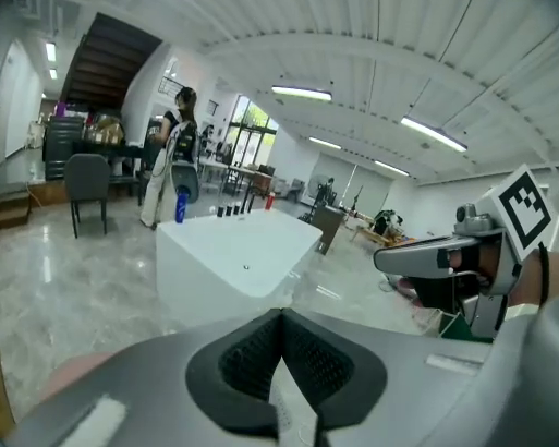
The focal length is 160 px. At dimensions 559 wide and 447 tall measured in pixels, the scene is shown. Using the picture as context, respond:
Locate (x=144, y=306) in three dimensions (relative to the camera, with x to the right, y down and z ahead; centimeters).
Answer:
(-91.8, 55.7, 85.6)

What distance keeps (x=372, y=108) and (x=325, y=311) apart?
351.1cm

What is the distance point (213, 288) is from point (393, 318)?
214.9cm

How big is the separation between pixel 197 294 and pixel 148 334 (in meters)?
0.456

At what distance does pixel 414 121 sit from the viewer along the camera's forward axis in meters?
1.810

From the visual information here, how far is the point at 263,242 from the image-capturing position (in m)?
1.109

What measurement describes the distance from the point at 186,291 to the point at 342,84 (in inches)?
136.34

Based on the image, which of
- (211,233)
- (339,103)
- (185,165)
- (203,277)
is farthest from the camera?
(339,103)

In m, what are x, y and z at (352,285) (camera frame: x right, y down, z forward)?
(1.027, 0.867, 2.108)

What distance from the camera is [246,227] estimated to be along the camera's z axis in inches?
49.33

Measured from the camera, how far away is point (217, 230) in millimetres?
1036

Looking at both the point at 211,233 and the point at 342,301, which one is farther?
the point at 342,301

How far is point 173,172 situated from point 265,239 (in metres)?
1.182

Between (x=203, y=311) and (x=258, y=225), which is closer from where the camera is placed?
(x=203, y=311)

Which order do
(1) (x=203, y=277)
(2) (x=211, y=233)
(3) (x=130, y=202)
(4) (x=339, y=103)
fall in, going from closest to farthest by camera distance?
(1) (x=203, y=277) → (2) (x=211, y=233) → (3) (x=130, y=202) → (4) (x=339, y=103)

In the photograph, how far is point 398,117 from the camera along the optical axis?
2.365 metres

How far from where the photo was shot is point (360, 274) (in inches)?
98.75

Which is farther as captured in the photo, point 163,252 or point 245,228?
point 245,228

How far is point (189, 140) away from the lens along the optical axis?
1497mm

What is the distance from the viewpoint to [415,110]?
190.0 centimetres

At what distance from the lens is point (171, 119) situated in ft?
4.453

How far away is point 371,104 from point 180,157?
322.4 centimetres

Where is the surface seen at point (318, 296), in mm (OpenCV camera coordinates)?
(426, 790, 1667)
